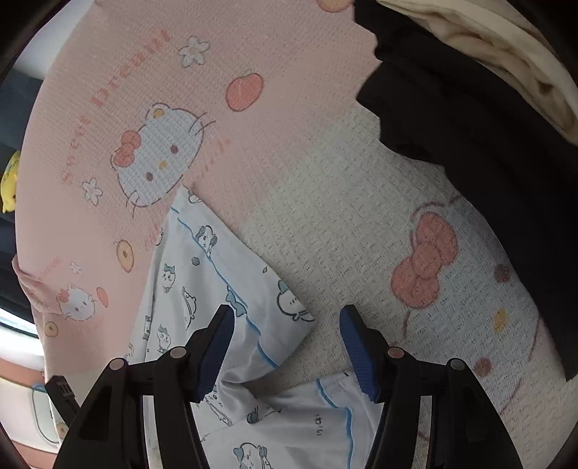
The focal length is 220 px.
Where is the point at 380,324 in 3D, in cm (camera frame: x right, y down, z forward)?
(4.2, 3.4, 9.1)

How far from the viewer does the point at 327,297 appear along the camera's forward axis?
108 mm

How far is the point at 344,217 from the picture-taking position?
4.51 inches

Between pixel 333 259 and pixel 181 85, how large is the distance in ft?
0.916

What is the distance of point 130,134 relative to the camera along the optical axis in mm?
216

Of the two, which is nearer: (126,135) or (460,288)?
(460,288)

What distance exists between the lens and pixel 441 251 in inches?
3.23

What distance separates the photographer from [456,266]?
76 millimetres

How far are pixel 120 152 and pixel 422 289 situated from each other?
14.20 inches

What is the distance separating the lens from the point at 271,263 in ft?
0.432

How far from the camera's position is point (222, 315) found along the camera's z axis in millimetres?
100

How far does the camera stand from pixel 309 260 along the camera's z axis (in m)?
0.119

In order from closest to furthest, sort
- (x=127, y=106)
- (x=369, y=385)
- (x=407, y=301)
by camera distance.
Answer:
(x=369, y=385), (x=407, y=301), (x=127, y=106)

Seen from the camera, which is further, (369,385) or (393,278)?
(393,278)

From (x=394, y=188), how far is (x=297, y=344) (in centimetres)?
9.5

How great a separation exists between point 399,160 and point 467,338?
0.095 metres

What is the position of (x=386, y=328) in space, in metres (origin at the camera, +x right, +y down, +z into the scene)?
(0.044, 0.035, 0.089)
